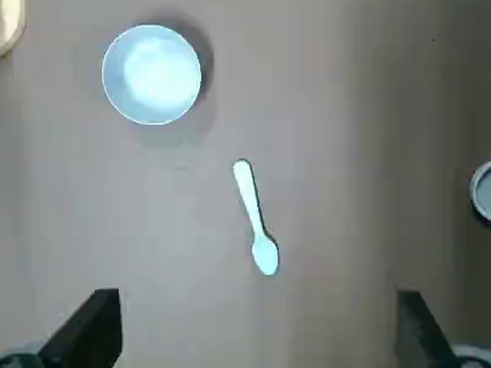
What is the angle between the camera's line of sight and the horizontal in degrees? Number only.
76

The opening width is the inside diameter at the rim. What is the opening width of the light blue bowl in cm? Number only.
11.2

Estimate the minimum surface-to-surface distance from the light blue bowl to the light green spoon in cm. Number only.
9.2

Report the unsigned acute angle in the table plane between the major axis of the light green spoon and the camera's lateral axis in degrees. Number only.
77

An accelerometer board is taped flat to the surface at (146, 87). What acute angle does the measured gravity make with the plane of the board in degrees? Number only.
87

